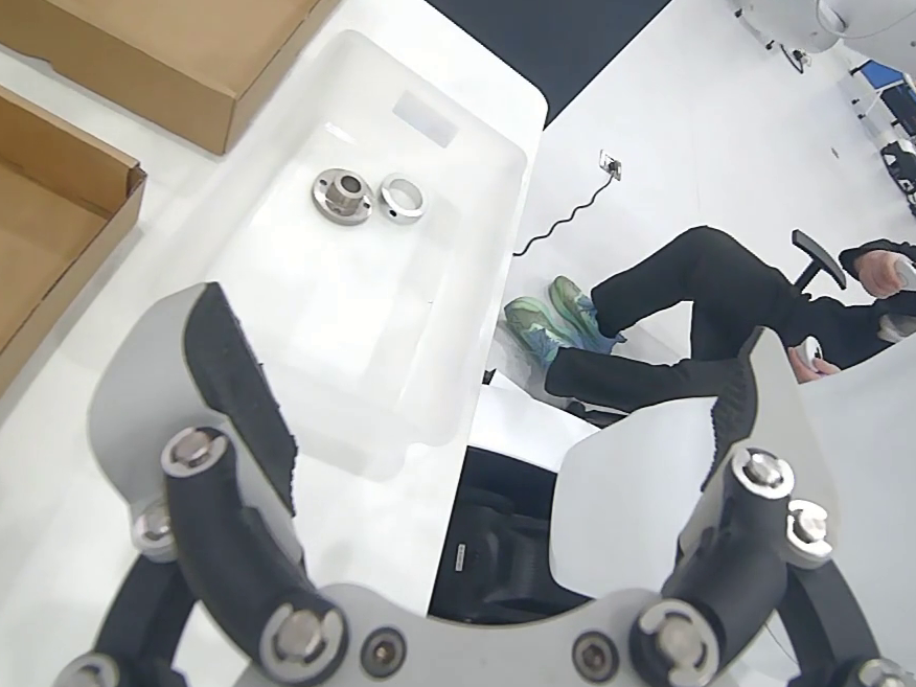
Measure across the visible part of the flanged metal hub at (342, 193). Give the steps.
True size ≈ 5.0 cm
Endpoints: (342, 169), (342, 225)
Size in the image = 225 - 169 = 56 px
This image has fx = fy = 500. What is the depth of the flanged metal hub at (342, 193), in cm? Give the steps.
Depth = focal length * true size / size in the image = 500 * 5.0 / 56 = 44.6 cm
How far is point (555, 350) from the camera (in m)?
1.39
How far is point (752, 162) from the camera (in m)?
3.25
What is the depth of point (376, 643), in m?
0.06
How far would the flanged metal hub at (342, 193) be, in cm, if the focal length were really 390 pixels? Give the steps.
Depth = focal length * true size / size in the image = 390 * 5.0 / 56 = 34.8 cm
